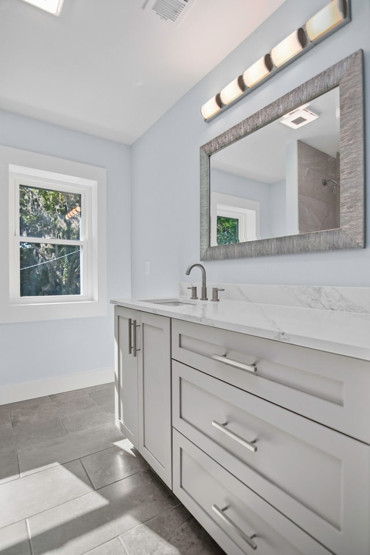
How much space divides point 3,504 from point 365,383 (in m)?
1.63

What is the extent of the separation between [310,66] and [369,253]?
0.91m

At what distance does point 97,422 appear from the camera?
217cm

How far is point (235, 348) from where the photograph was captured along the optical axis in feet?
3.25

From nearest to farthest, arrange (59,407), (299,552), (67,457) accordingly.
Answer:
(299,552), (67,457), (59,407)

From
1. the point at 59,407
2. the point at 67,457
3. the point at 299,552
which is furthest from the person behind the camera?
the point at 59,407

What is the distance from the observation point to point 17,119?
254 cm

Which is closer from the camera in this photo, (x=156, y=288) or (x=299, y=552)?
(x=299, y=552)

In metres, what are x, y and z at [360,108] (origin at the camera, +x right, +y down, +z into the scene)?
(0.69, -0.67, 1.18)

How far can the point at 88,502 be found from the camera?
1385 millimetres

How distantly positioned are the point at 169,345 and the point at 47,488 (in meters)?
0.97

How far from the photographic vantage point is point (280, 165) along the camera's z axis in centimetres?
153

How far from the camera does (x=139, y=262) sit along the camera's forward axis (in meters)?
2.99

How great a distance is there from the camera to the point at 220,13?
1.58m

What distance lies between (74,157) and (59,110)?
1.39 feet

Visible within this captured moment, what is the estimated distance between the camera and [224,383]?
3.39 ft

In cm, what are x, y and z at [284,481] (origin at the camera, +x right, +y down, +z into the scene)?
(27, 56, 82)

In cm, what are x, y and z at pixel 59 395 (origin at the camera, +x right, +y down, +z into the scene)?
(-112, 105, 268)

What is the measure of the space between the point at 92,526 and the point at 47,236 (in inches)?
91.5

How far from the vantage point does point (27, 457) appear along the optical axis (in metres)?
1.75

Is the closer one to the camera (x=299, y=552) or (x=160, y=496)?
(x=299, y=552)

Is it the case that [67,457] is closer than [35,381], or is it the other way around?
[67,457]

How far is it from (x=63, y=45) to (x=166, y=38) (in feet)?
2.05
